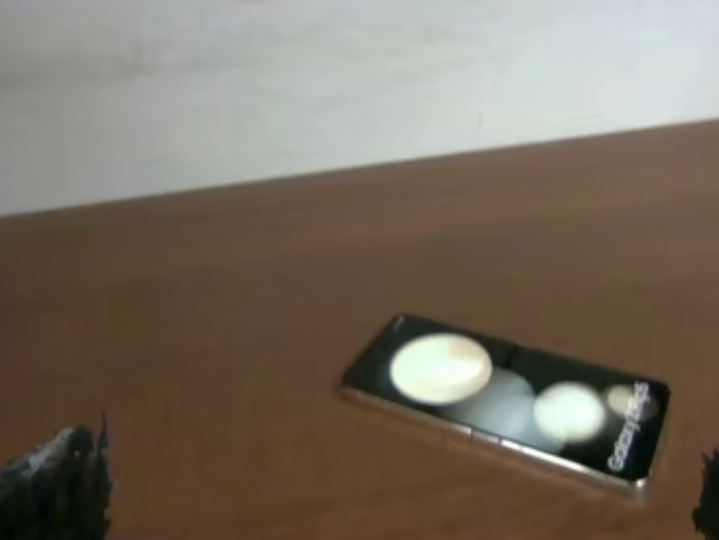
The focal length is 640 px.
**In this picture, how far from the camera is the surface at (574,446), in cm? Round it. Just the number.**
30

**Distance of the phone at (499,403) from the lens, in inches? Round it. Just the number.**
13

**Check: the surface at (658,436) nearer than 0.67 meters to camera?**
yes

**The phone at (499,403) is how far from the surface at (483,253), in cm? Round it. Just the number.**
16

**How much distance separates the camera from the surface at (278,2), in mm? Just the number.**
544

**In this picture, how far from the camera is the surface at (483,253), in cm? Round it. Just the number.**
46

